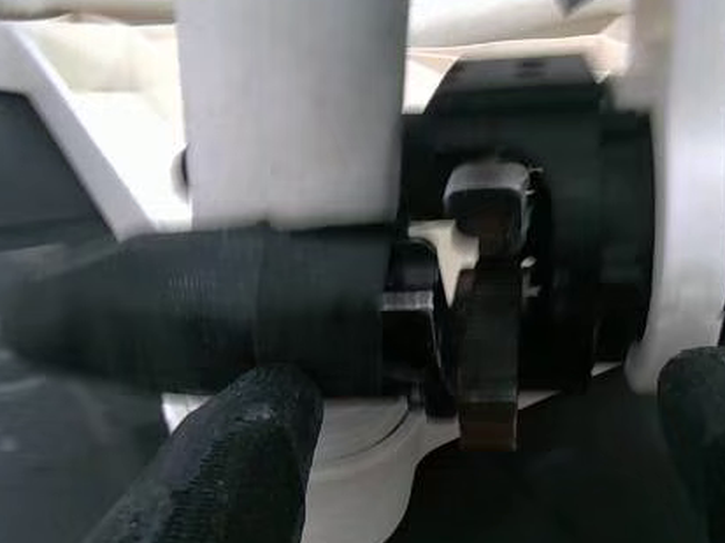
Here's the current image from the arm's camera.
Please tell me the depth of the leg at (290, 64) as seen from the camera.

10.4 cm

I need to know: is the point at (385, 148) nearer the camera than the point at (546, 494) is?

yes

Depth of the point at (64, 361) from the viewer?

11.6 cm

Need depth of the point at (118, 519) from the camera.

6.7 cm

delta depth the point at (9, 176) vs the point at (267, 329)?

23.1 cm

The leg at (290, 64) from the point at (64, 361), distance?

5.8 cm

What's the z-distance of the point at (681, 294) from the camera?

10.1 cm

